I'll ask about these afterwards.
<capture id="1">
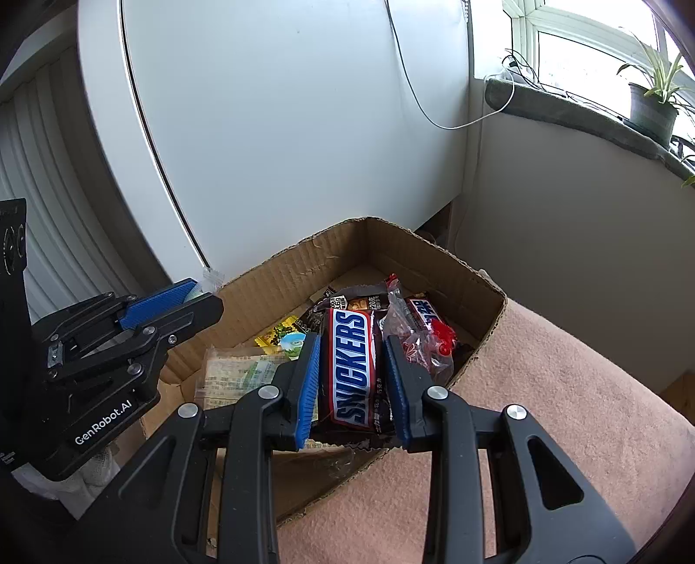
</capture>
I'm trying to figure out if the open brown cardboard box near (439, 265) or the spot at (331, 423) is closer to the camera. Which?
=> the spot at (331, 423)
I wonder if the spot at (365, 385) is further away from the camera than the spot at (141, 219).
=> no
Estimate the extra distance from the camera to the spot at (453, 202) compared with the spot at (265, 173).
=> 436 millimeters
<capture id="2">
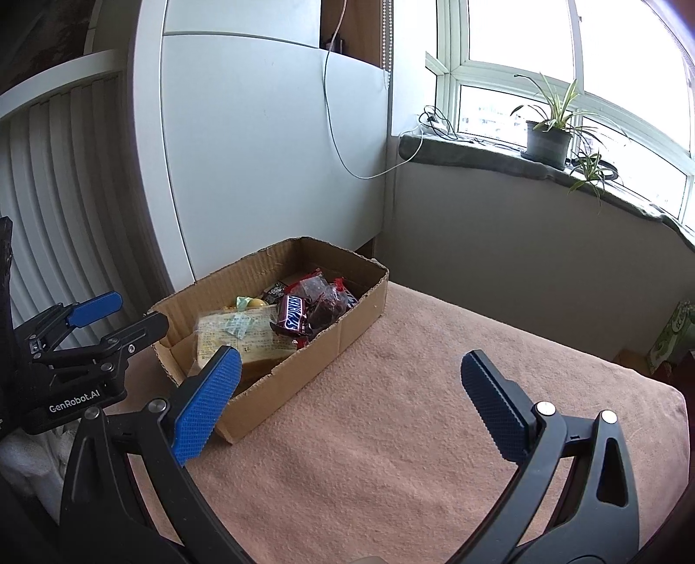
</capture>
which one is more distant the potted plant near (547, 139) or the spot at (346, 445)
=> the potted plant near (547, 139)
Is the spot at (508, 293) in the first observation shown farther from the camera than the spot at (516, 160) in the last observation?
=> yes
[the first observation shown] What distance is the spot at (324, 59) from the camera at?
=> 227 millimeters
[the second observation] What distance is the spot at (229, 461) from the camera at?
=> 170 millimeters
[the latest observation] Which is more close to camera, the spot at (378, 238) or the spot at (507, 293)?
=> the spot at (507, 293)
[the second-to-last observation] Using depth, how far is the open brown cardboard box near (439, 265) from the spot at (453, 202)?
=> 556 millimeters
